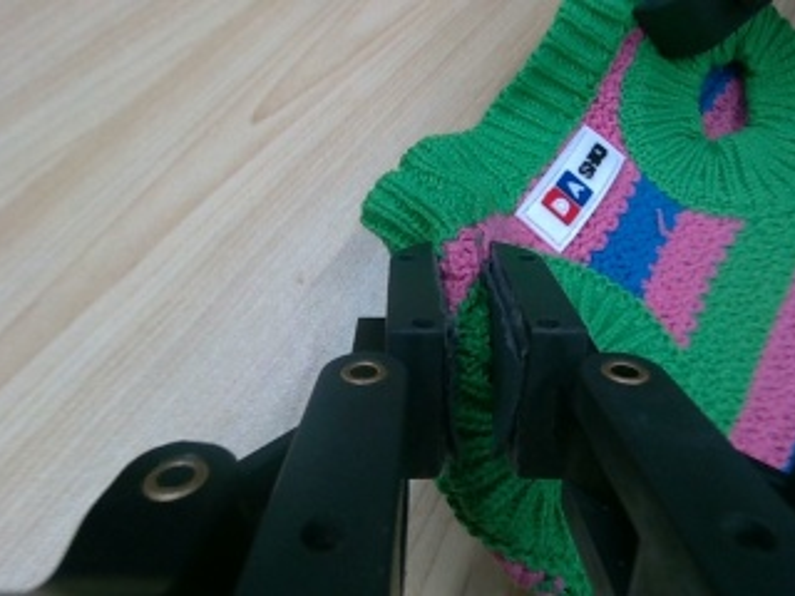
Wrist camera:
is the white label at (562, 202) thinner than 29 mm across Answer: yes
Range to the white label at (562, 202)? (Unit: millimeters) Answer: 136
